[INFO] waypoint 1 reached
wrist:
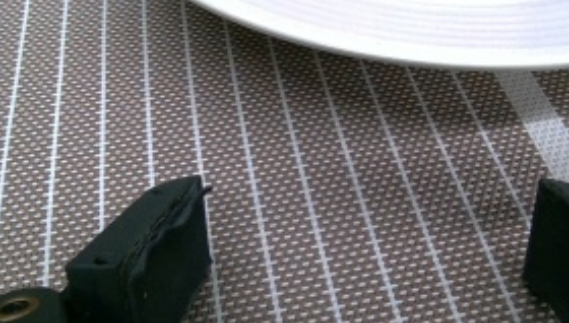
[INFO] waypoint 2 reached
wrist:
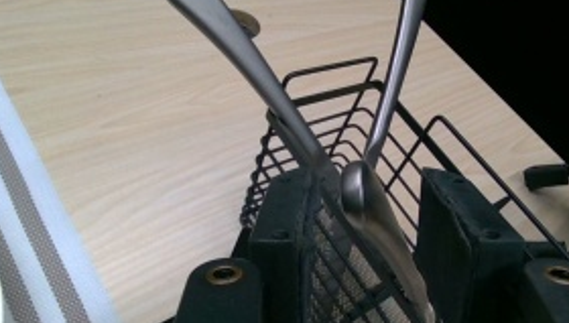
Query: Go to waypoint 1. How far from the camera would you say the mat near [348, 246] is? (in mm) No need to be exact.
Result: Roughly 102 millimeters
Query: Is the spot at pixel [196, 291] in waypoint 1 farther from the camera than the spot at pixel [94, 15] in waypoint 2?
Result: No
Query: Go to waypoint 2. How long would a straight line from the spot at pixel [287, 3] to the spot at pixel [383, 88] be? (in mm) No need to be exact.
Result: Roughly 304 millimeters
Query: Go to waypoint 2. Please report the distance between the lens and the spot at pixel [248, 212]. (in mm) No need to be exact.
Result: Roughly 301 millimeters
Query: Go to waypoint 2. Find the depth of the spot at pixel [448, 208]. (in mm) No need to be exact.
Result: Roughly 84 millimeters
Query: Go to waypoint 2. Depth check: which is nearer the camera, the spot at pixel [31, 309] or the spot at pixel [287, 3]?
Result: The spot at pixel [31, 309]
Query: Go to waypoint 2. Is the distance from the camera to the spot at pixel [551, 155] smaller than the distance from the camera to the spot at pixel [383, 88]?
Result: No
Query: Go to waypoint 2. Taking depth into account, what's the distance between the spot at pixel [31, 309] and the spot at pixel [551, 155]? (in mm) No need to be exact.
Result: Roughly 496 millimeters
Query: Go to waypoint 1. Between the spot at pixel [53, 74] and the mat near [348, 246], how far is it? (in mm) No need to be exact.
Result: Roughly 103 millimeters
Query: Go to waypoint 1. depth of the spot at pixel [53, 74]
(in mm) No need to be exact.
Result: Roughly 140 millimeters
